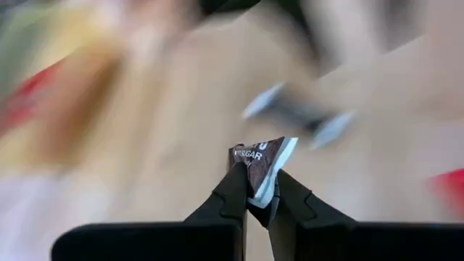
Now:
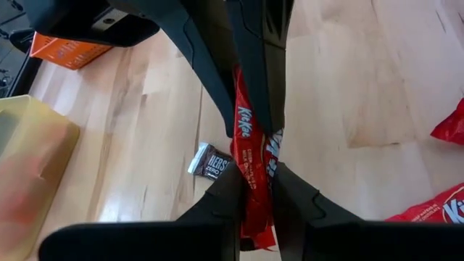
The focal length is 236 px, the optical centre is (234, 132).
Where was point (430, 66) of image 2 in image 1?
out of view
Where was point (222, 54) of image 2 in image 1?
moved
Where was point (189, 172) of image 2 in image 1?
[247, 116]
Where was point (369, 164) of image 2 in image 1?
[424, 132]
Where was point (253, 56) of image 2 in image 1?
moved
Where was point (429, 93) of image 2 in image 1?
out of view
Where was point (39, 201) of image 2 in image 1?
[75, 122]
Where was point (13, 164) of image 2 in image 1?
[59, 77]
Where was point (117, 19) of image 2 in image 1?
out of view
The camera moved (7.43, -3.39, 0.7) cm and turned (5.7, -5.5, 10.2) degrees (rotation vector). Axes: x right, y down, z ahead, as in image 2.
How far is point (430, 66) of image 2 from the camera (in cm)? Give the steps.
In image 1: out of view, so can't triangulate
Estimated depth: about 17.6 cm
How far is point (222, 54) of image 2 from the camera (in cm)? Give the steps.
In image 1: it moved, so can't triangulate
Estimated depth: about 10.0 cm
